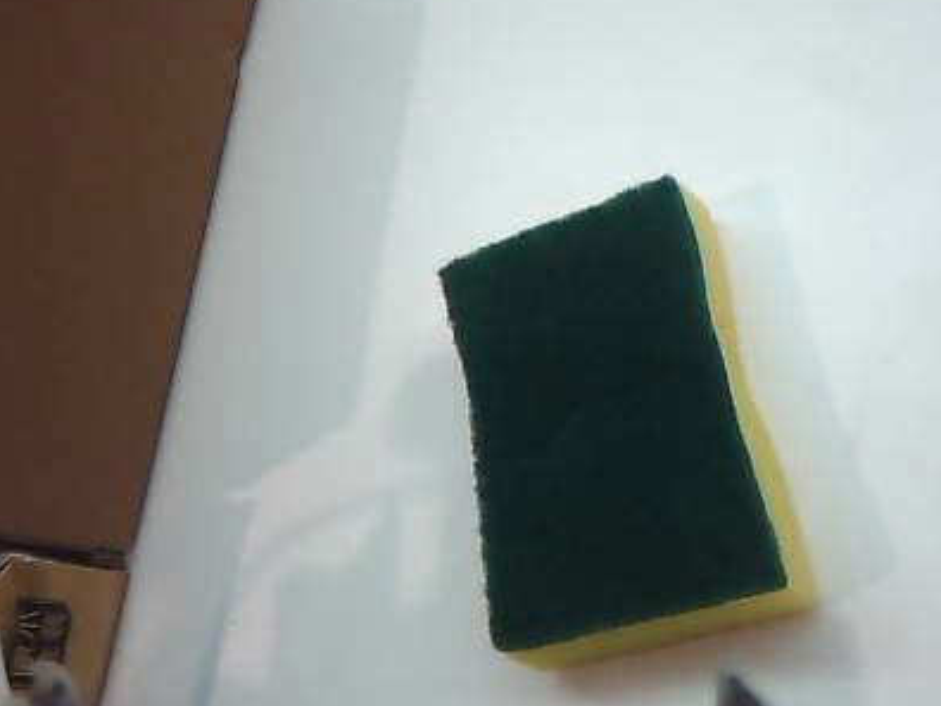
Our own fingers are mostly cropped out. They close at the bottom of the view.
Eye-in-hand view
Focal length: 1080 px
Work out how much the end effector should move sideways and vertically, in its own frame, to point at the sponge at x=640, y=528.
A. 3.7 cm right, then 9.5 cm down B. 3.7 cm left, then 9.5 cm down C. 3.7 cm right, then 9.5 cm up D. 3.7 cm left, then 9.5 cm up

A. 3.7 cm right, then 9.5 cm down

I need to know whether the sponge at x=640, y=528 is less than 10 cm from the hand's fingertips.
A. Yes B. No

B. No

